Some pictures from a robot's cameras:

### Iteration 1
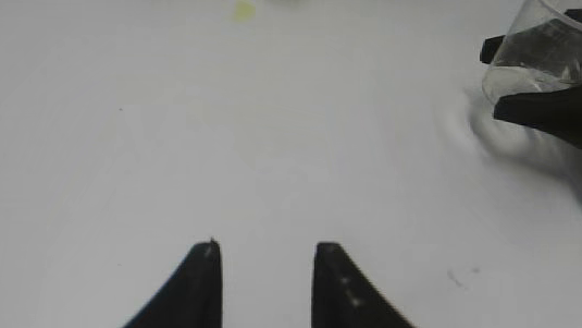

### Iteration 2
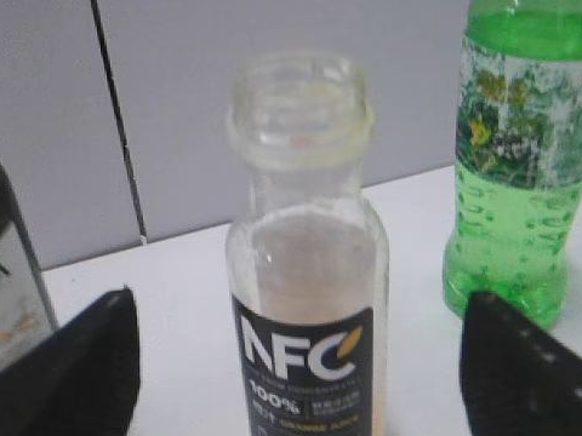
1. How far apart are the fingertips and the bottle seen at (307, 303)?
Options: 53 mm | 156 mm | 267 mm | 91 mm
53 mm
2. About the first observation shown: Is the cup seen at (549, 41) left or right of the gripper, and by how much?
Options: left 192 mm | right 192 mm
right 192 mm
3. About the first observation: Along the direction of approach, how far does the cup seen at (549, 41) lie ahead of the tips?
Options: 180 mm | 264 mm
264 mm
